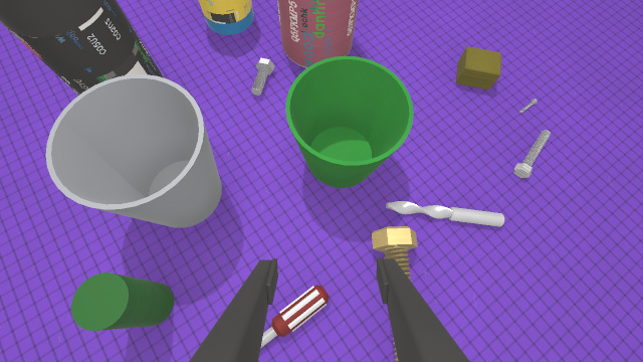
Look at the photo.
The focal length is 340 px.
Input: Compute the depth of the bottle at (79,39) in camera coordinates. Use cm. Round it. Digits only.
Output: 23
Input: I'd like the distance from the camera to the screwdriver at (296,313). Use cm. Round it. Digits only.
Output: 25
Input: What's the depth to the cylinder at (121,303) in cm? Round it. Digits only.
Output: 20
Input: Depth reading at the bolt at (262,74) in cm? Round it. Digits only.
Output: 33
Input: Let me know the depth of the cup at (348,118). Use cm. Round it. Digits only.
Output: 31
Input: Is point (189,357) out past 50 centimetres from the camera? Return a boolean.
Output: False
